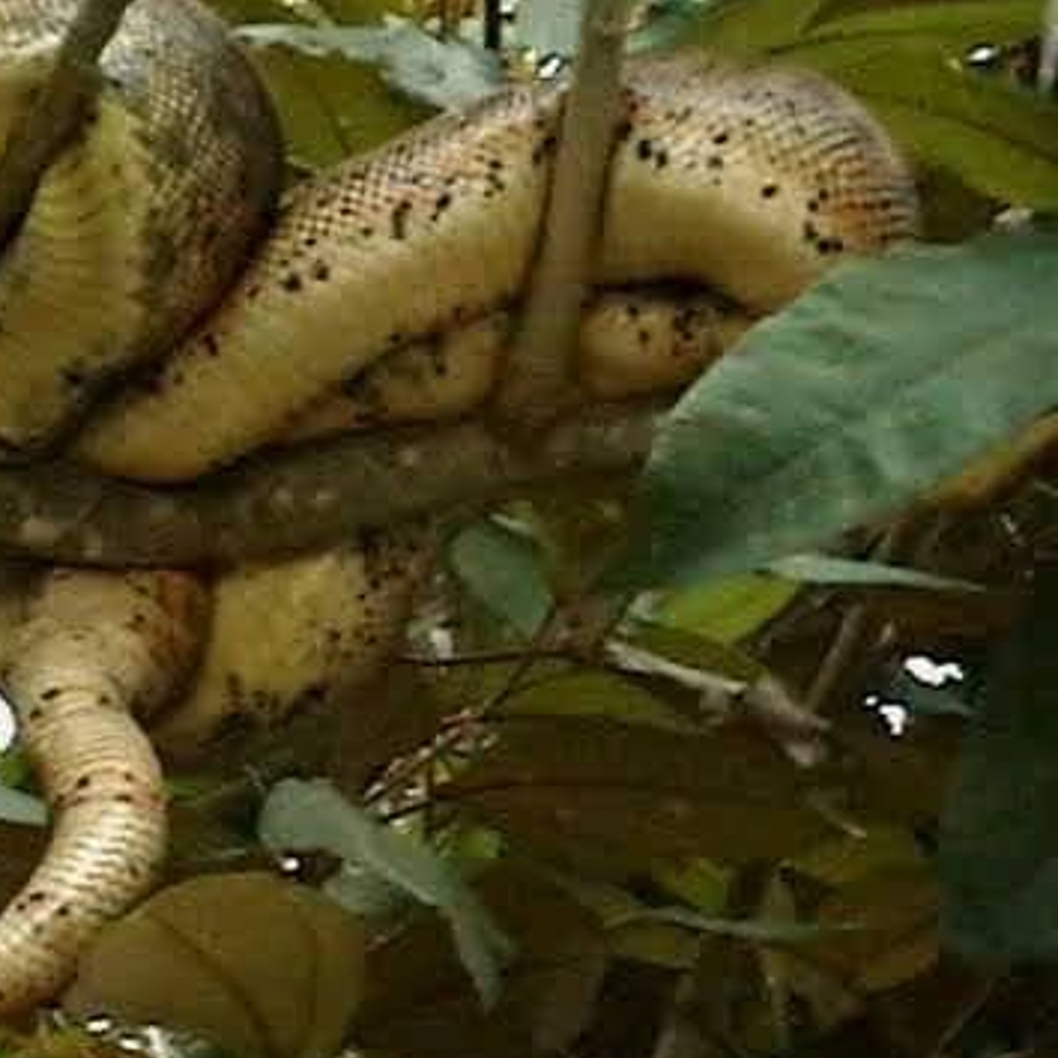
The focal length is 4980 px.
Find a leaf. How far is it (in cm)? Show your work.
Pixel: (641, 790)
Opposite edges: (446, 781), (823, 814)
Size in the image = √((823 - 446)² + (814 - 781)²) = 378 px
True size ≈ 16.6 cm
Distance = focal length × true size / size in the image = 4980 × 16.6 / 378 = 218.7 cm
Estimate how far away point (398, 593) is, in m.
2.203
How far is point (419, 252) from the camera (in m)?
2.068
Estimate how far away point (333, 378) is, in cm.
210.7
